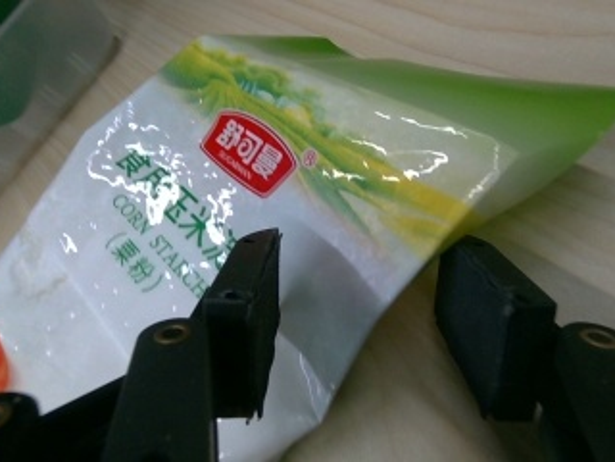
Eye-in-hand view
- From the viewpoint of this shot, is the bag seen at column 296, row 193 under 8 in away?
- yes
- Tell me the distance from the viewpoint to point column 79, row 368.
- approx. 4.4 in
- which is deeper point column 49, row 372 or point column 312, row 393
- point column 49, row 372
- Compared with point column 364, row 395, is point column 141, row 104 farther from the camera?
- yes
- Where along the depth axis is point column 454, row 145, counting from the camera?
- approx. 3.2 in
